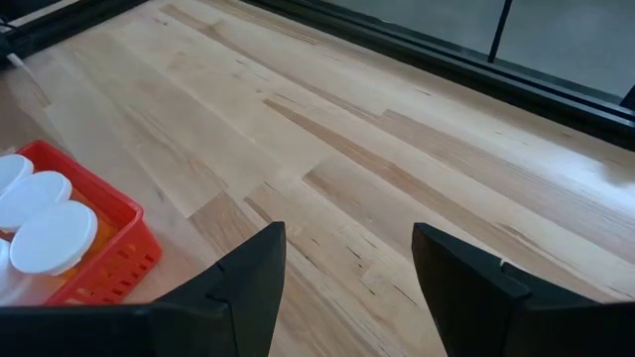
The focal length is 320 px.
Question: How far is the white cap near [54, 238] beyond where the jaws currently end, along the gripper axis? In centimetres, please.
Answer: 6.6 centimetres from the fingertips.

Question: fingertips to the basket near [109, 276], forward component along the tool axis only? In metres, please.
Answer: Approximately 0.074 metres.

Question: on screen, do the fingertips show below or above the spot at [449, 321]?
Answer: In the photo, the fingertips are above the spot at [449, 321].

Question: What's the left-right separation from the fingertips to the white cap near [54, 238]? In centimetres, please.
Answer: 16.8 centimetres to the left, more or less.

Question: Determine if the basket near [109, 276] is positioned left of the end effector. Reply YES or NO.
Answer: YES.

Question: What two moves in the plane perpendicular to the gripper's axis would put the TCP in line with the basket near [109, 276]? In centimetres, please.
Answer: You'd move 14.8 centimetres to the left and 7.5 centimetres down.

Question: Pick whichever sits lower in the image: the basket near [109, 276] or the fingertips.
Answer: In the image, the basket near [109, 276] appears lower than the fingertips.

